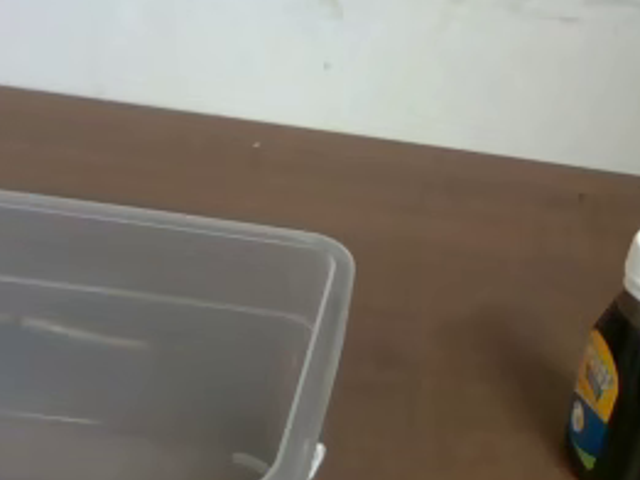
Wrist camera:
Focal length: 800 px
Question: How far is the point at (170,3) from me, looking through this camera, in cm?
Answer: 61.5 cm

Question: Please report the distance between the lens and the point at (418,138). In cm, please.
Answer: 63.5 cm

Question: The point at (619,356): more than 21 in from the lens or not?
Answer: no

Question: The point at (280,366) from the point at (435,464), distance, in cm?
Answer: 8.0 cm

